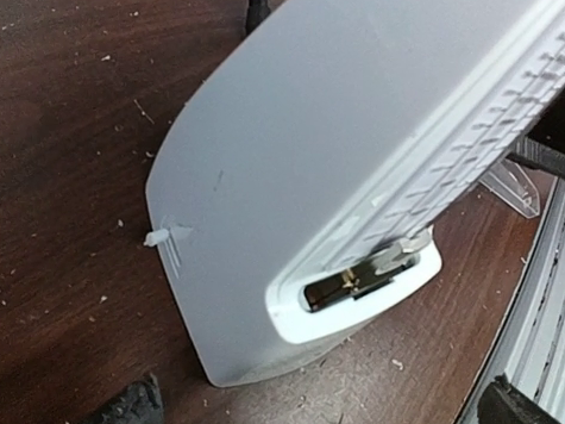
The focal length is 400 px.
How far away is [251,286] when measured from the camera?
0.382ft

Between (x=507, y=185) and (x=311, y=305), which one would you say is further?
(x=507, y=185)

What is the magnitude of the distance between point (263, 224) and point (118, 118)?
12.5cm

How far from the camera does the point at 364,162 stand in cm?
8.3

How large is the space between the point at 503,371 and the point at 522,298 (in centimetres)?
7.3

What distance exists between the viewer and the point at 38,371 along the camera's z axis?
126 millimetres

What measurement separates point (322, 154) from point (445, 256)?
0.630 feet

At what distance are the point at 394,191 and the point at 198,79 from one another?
0.175 metres

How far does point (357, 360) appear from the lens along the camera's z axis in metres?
0.188

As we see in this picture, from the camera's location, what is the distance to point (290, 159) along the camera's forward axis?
0.098m

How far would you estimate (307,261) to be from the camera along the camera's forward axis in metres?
0.104

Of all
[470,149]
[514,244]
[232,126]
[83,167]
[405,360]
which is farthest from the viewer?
[514,244]

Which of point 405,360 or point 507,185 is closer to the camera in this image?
point 405,360

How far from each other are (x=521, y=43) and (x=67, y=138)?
187 mm

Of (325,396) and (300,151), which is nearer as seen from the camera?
(300,151)

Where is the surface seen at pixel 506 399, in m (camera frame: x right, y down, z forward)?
(0.051, 0.044, 0.076)

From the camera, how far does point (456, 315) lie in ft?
0.756

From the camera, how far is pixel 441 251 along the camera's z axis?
0.250m

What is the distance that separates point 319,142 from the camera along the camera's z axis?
0.298 feet

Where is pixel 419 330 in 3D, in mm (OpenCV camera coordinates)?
(77, 68, 212)

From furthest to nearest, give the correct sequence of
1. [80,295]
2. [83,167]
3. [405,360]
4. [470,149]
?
[405,360] > [83,167] > [80,295] > [470,149]

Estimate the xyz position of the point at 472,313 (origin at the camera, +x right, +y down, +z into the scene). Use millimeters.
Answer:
(124, 68, 237)

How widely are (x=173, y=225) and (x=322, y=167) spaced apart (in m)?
0.078
